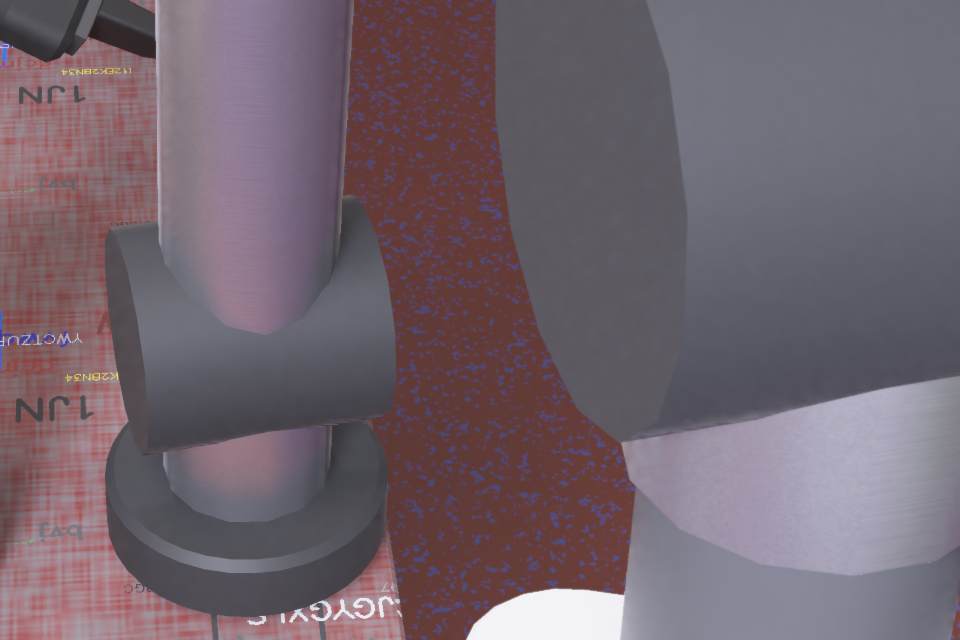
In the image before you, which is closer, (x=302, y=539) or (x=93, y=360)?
(x=302, y=539)

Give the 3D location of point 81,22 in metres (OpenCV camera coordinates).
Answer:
(-0.186, -0.139, 1.116)

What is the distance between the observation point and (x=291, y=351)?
0.95 meters

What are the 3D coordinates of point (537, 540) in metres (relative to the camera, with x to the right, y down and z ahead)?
(0.055, 0.211, 2.293)

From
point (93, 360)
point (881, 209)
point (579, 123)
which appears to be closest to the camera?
point (881, 209)

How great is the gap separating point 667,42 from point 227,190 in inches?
21.99

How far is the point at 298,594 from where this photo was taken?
102.1 cm

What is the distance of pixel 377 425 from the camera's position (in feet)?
7.88

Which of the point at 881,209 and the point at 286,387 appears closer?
the point at 881,209

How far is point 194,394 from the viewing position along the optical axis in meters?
0.95

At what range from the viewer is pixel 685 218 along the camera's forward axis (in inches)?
13.90

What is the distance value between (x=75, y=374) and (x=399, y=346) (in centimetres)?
136.1

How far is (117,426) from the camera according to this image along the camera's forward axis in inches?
43.78

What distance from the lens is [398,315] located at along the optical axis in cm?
253.2

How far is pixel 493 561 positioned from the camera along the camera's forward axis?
7.440 ft

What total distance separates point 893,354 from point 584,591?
141 mm

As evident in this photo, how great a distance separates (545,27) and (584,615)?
14.6cm

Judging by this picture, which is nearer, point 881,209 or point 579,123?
point 881,209

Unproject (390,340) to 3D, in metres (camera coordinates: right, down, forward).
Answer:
(-0.036, 0.008, 0.967)

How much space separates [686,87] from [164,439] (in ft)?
2.09

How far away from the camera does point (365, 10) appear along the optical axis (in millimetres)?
2973

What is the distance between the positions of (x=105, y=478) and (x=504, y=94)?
2.103 feet

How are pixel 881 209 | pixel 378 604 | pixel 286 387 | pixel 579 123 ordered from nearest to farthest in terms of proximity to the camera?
pixel 881 209
pixel 579 123
pixel 286 387
pixel 378 604
